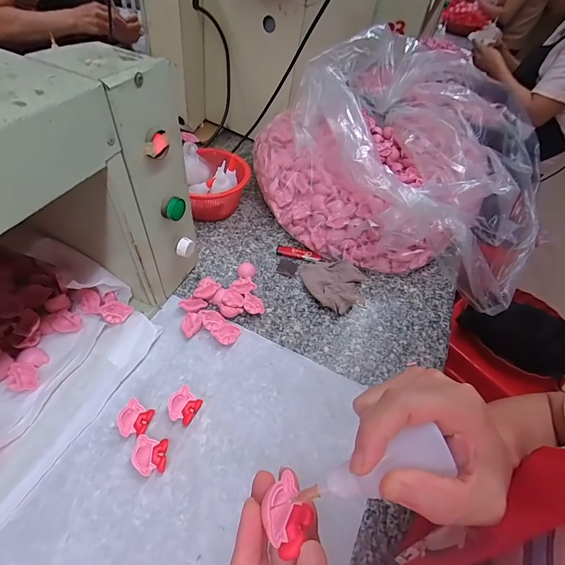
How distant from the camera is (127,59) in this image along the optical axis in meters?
0.301

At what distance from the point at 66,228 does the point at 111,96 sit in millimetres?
213

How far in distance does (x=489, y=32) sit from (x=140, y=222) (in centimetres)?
141.4

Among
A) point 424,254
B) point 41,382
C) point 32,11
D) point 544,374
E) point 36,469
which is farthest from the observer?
point 32,11

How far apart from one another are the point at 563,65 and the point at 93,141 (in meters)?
1.261

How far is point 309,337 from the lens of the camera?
466 millimetres

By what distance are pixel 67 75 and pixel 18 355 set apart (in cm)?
30.5

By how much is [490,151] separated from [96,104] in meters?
0.721

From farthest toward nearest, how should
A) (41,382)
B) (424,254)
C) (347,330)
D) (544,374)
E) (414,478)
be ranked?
(544,374) → (424,254) → (347,330) → (41,382) → (414,478)

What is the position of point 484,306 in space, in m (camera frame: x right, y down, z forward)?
(0.352, 0.042, 0.579)

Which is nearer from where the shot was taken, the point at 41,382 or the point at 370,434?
the point at 370,434

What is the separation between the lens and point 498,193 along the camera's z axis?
0.552 meters

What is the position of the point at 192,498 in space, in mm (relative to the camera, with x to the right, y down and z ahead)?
(-90, 214, 330)

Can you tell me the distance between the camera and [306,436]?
14.97 inches

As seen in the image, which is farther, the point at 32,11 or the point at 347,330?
the point at 32,11

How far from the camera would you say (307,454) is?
367 mm

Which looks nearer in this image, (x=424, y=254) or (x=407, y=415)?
(x=407, y=415)

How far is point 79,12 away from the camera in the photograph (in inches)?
35.61

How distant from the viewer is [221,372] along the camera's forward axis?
16.50 inches

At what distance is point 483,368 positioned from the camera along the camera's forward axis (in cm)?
74.7

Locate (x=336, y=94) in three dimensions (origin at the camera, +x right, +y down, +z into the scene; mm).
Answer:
(86, -299, 530)

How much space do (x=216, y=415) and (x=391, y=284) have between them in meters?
0.334

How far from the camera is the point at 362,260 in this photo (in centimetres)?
54.4
